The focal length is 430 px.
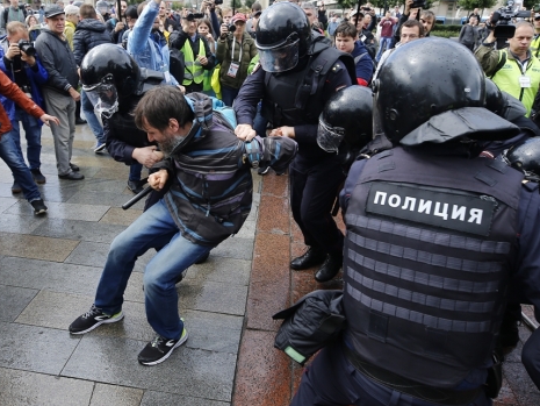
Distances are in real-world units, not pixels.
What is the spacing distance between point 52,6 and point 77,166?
215cm

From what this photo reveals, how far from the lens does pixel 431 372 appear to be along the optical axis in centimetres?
137

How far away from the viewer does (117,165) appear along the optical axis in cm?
639

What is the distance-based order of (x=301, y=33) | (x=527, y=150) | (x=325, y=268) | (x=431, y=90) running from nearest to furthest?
(x=431, y=90), (x=527, y=150), (x=301, y=33), (x=325, y=268)

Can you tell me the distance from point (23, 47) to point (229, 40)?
2960 millimetres

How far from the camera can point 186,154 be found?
8.35ft

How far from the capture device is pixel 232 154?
253 cm

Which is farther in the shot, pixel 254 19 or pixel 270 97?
pixel 254 19

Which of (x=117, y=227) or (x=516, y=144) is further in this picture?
(x=117, y=227)

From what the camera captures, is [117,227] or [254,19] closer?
[117,227]

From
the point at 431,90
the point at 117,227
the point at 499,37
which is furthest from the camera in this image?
the point at 499,37

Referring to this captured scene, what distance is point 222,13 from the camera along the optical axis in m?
12.3

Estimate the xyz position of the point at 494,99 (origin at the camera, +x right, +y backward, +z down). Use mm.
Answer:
(1472, -2743, -679)

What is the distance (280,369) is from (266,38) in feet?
7.53

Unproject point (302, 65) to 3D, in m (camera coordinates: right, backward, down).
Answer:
(0.26, -3.32, -1.07)

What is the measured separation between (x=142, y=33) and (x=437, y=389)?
194 inches

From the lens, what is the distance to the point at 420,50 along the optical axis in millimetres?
1389

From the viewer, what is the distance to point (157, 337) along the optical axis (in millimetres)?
2868

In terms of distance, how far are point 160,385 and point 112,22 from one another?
9698mm

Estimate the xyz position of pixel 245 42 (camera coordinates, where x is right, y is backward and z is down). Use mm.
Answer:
(-380, -6777, -2539)

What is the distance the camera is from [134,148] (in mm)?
3148

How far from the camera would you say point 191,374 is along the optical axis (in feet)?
8.95

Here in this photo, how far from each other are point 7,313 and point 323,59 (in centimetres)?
299
